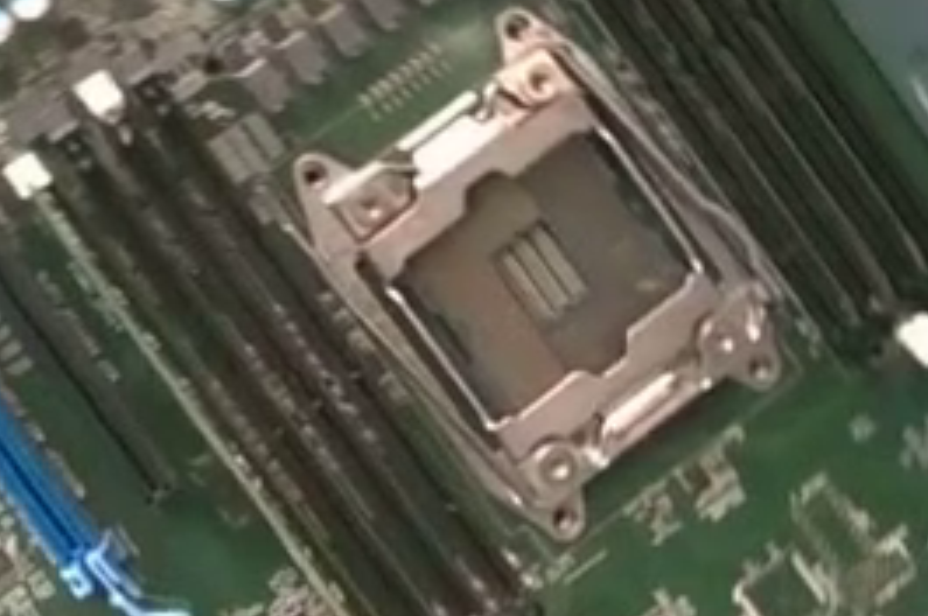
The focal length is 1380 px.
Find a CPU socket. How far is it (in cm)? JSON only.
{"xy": [534, 257], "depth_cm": 30.6}
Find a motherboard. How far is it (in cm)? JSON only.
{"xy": [362, 236], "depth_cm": 29.9}
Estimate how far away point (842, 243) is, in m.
0.308
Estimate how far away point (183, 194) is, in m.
0.301
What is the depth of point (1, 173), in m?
0.298
